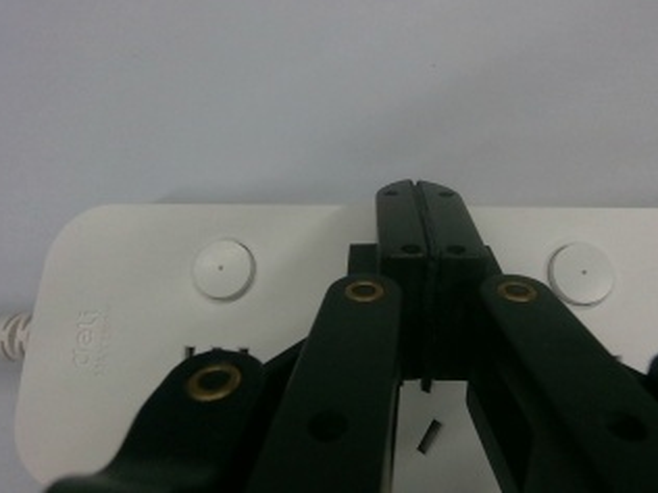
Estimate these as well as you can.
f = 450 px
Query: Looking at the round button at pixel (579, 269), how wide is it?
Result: 0.015 metres.
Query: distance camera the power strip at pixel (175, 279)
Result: 0.109 metres.
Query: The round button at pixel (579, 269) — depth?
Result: 0.106 metres.
